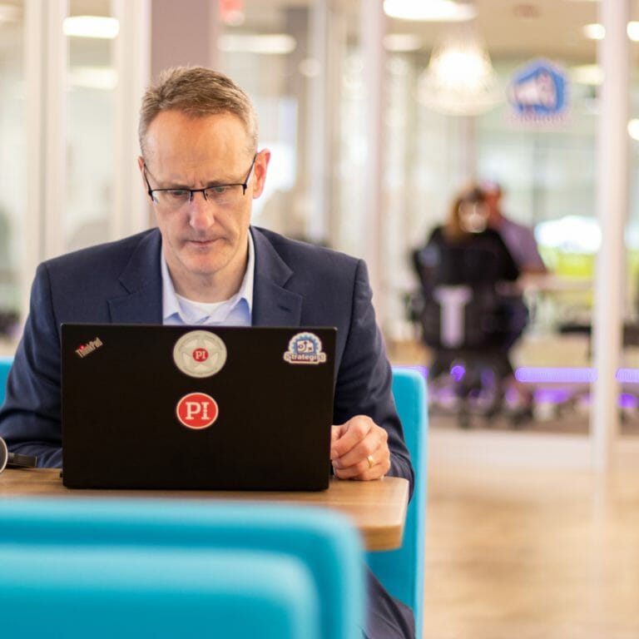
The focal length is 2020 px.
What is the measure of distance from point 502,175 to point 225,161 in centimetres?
1274

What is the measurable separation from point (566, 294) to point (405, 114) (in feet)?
9.67

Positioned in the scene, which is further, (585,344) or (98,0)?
(585,344)

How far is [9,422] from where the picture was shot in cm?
325

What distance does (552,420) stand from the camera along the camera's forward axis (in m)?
12.3

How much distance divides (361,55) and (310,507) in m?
9.41

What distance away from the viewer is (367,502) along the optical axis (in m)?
2.58

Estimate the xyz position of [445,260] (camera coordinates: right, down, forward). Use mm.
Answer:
(738, -348, 11853)

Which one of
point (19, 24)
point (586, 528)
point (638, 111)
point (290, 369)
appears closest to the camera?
point (290, 369)

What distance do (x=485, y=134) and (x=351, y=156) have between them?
1035 millimetres

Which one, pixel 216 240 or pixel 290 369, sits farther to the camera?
pixel 216 240

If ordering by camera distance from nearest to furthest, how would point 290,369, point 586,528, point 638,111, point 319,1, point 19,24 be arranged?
point 290,369, point 19,24, point 586,528, point 638,111, point 319,1

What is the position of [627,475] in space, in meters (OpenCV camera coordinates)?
(1.67, 0.84, 10.94)

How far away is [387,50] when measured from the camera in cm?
1164

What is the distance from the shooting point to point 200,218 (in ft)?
10.4

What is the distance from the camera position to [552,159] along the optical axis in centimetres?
1421

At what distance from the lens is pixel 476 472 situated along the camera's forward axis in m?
11.2

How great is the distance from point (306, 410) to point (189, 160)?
758 millimetres

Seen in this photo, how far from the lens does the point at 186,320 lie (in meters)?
3.37

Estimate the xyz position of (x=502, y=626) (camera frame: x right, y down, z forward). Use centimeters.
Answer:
(56, 94, 619)

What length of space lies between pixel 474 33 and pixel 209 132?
414 inches

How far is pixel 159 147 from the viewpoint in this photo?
314 centimetres

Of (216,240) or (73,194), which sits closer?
(216,240)
